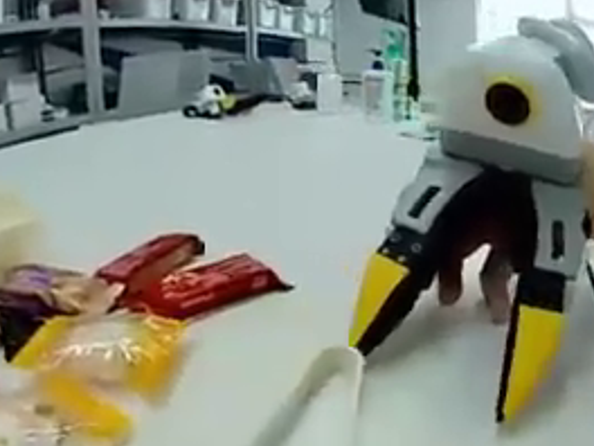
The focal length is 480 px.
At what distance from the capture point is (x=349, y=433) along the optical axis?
157mm

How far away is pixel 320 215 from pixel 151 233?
14.2 cm

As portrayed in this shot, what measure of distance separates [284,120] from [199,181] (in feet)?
2.255

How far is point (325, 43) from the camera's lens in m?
4.396

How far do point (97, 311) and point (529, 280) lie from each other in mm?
207

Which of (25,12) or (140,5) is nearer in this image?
(25,12)

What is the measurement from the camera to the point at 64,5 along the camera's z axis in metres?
2.408

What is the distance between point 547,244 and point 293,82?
3.065m

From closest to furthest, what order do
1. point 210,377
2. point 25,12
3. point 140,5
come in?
point 210,377 → point 25,12 → point 140,5

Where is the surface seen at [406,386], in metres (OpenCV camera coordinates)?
(0.048, 0.066, 0.189)

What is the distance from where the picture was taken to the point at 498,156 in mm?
233

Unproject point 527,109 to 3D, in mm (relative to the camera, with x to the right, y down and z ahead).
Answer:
(109, -59, 202)

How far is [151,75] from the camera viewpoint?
228.8 centimetres

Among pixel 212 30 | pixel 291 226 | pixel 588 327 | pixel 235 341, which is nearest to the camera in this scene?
pixel 235 341

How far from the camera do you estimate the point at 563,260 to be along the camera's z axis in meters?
0.194

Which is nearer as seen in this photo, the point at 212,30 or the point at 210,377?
the point at 210,377

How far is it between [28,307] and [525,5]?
211.89 inches

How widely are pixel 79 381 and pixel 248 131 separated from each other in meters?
0.822

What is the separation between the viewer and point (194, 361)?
19.7cm

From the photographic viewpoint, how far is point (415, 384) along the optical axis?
0.626ft

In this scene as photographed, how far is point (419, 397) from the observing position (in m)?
0.181

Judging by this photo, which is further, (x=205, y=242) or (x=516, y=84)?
(x=205, y=242)

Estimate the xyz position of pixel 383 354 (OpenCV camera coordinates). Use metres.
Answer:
(0.041, 0.058, 0.211)
